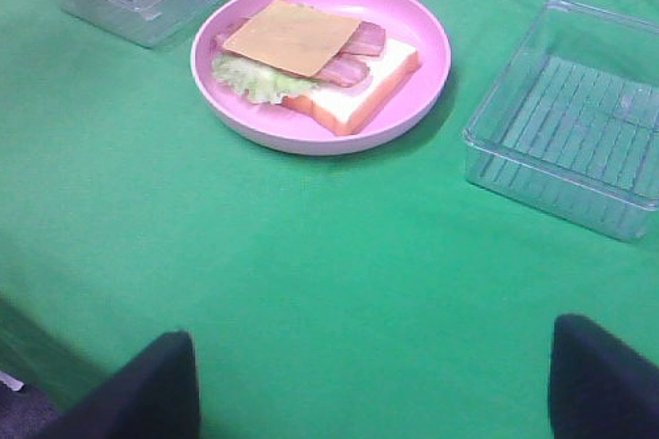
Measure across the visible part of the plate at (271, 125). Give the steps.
True span: about 19.7 cm
Edge pixels: (191, 65), (450, 65)
Apparent span = 450 - 191 = 259 px
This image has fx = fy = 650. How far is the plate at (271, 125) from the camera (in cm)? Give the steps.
Distance = focal length * true span / apparent span = 650 * 19.7 / 259 = 49.4 cm
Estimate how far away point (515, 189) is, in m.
0.448
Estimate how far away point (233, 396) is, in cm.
36.5
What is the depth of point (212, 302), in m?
0.403
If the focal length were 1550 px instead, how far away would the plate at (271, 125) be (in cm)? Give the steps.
Distance = focal length * true span / apparent span = 1550 * 19.7 / 259 = 117.9 cm
